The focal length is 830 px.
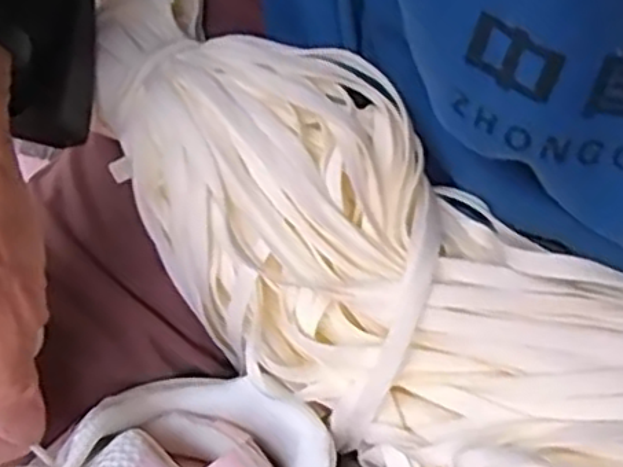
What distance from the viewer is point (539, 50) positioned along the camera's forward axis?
0.242 metres

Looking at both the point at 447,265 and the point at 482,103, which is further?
the point at 447,265

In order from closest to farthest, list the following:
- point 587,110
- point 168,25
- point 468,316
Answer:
point 587,110, point 468,316, point 168,25

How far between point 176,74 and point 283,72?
0.135ft

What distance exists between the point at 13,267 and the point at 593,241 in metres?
0.200

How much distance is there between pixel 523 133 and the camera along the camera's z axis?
0.258 meters

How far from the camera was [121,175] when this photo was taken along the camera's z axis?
13.68 inches

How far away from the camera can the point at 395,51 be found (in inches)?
13.04

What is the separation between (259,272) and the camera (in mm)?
319

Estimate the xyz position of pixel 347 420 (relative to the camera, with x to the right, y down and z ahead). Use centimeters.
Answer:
(1.4, 7.4, 32.2)

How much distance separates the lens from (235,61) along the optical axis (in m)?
0.328

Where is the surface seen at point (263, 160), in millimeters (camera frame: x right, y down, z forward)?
(-18, -27, 314)

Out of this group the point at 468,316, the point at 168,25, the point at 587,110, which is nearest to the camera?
the point at 587,110

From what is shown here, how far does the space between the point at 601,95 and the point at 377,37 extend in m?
0.113

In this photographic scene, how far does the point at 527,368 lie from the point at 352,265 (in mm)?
73

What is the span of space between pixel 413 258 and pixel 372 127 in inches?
2.11

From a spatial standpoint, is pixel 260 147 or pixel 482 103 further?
pixel 260 147

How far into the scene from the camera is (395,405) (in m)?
0.317

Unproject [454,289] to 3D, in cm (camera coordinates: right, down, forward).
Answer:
(5.2, 2.0, 29.9)

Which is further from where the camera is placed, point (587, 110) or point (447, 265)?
point (447, 265)

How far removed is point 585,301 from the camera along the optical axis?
0.291 meters

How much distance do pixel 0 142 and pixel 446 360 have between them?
169 mm

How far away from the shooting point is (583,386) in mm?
281
